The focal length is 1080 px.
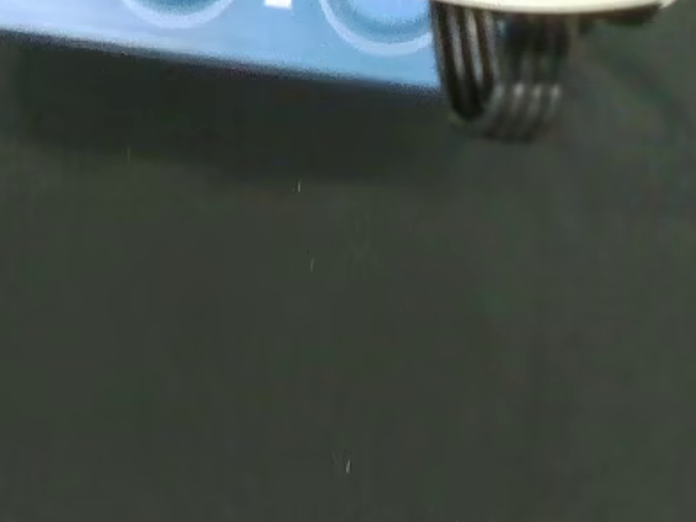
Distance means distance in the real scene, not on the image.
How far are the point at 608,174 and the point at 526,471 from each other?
9.7 centimetres

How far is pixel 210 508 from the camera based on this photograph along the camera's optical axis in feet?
1.011

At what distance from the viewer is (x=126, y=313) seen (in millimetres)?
324

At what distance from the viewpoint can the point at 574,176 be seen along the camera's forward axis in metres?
0.345

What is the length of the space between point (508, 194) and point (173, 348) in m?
0.114

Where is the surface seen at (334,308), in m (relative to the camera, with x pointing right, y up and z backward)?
(-0.004, -0.014, -0.328)

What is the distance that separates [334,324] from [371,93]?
76 millimetres

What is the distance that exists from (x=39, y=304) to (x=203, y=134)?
7.4 centimetres

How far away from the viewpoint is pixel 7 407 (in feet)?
1.027

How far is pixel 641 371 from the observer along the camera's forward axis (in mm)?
329

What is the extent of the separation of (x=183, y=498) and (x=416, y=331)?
0.085 meters

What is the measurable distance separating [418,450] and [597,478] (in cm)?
5.2

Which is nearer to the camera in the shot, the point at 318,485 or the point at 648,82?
the point at 318,485

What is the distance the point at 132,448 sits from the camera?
31.2 cm

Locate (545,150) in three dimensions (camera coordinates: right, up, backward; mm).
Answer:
(62, 35, -347)

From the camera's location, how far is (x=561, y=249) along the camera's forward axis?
33.9 cm

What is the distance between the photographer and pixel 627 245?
1.117 ft

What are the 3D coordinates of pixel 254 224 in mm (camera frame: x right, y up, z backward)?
(-29, 11, -334)

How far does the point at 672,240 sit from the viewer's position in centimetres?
34.2
